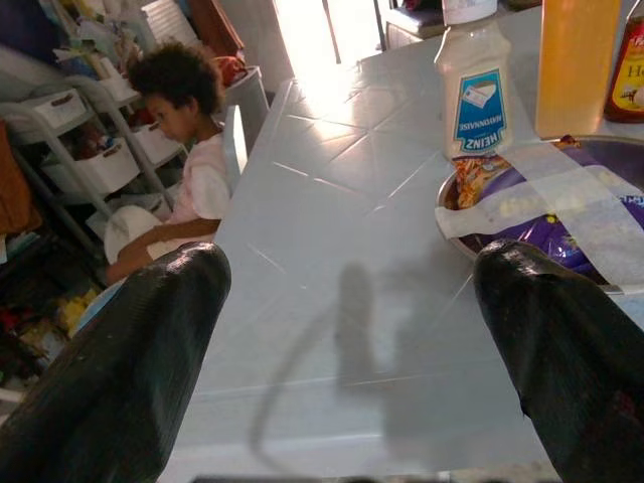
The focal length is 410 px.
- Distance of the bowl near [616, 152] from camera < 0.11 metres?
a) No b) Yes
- a
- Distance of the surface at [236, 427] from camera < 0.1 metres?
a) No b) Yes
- a
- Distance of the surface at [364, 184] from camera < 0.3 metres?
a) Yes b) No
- b
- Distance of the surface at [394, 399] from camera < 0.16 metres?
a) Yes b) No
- b
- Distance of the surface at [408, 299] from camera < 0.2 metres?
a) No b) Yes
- a
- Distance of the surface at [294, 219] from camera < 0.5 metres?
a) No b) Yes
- b
